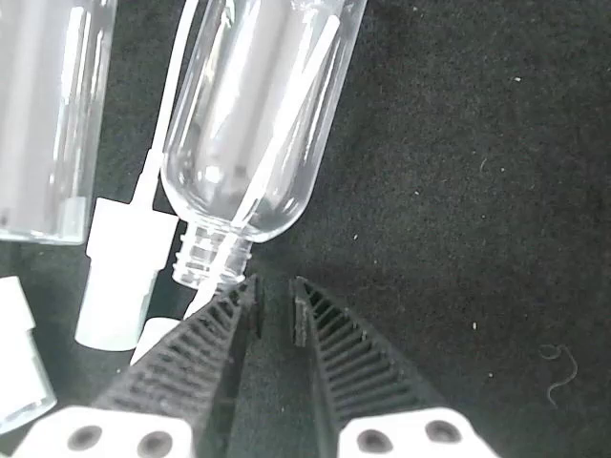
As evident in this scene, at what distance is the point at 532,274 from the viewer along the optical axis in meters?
0.132

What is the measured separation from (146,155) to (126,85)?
0.079ft

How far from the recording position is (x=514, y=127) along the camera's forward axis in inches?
5.35

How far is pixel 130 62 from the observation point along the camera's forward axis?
143 millimetres

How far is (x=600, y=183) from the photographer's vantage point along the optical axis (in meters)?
0.133

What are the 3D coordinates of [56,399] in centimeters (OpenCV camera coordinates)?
(-7.6, 5.5, 13.6)

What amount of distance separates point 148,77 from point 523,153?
0.122 metres

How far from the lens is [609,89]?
13.5cm

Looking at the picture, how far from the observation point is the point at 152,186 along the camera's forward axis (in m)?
0.138

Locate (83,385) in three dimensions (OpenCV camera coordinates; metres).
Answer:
(-0.068, 0.051, 0.136)

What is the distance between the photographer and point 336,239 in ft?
0.445

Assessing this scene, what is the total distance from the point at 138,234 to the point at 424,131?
9.3cm

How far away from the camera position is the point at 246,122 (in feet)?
0.404

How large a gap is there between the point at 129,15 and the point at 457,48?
10.7 cm

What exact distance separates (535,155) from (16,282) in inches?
6.47

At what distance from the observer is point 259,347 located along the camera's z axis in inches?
5.28

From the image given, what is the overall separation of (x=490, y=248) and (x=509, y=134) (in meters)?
0.036

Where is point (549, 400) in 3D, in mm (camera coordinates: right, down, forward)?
(74, 52, 129)
